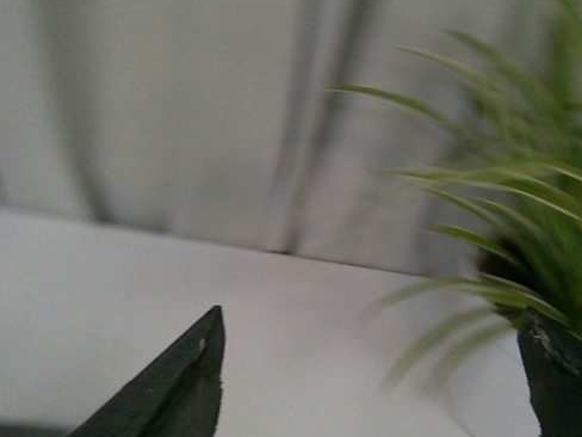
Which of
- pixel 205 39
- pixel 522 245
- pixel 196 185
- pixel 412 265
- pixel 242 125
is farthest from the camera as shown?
pixel 412 265

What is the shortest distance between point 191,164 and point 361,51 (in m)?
0.19

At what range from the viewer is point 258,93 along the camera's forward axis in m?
0.40

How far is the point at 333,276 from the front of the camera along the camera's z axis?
1.709 ft

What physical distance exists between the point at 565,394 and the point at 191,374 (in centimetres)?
6.4

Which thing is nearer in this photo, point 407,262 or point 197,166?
point 197,166

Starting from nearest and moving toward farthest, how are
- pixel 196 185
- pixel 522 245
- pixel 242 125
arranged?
pixel 522 245 < pixel 242 125 < pixel 196 185

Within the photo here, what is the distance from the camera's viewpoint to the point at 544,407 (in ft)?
0.28

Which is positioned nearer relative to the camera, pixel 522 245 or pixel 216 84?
pixel 522 245

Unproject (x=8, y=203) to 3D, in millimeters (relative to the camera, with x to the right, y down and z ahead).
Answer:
(-300, -16, 526)

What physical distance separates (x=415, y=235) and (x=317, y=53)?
8.75 inches

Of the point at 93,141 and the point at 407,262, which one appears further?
the point at 407,262

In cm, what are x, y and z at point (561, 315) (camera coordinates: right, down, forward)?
(18.8, 6.8, 31.7)

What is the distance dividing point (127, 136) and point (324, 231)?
217 millimetres

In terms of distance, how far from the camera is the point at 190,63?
39.7 cm

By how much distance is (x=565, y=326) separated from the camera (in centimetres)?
31.8

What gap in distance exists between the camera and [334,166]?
0.45 meters

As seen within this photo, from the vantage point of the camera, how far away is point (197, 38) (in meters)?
0.38

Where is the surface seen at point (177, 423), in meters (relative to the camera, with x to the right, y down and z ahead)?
(-0.017, 0.032, 0.075)

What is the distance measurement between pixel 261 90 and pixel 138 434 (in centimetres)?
36.3

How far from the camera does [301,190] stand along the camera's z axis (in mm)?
476

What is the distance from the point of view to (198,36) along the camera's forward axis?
1.252 ft
